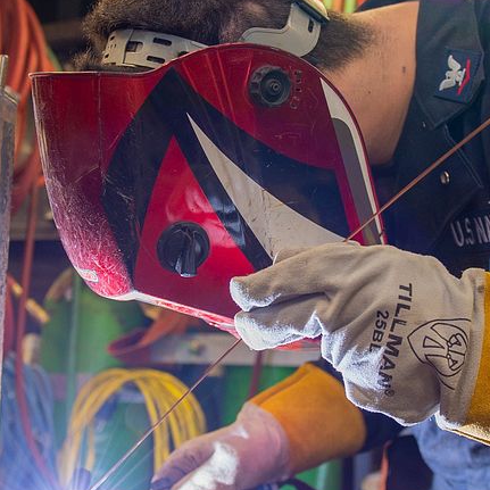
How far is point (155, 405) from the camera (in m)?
2.174
